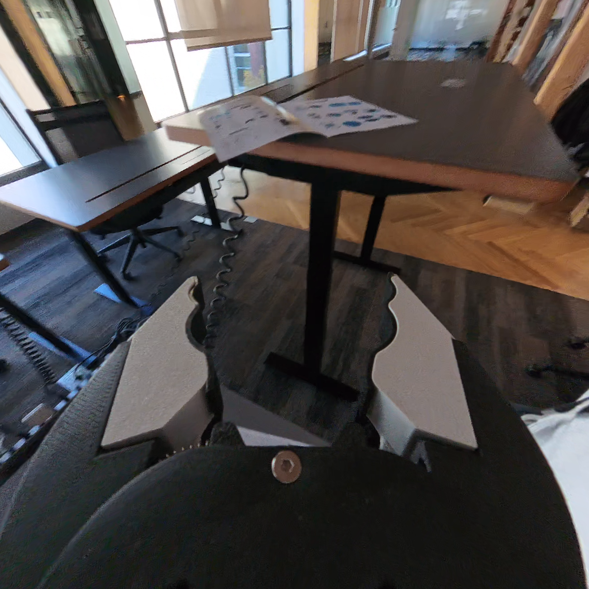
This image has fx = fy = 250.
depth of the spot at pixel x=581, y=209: 7.2 feet.
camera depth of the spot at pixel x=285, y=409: 4.1 feet.
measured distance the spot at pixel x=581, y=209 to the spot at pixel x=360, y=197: 6.3 feet.
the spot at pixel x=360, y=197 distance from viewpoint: 8.8 feet.
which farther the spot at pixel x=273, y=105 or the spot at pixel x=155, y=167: The spot at pixel x=155, y=167.
